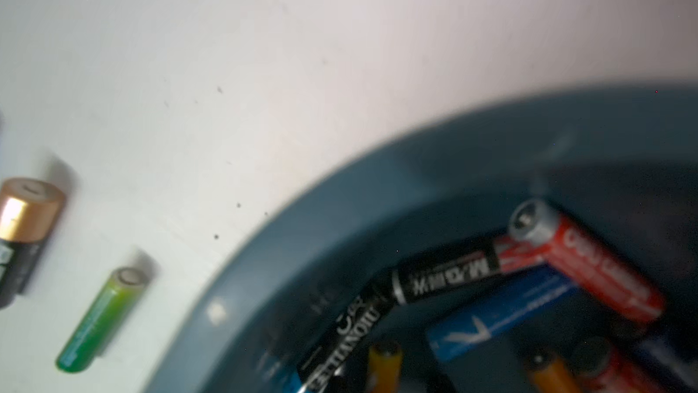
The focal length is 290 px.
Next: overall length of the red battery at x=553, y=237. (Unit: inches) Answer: ~1.7 in
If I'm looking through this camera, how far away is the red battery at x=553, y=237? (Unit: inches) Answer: ~2.8 in
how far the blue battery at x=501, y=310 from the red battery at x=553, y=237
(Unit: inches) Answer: ~0.9 in
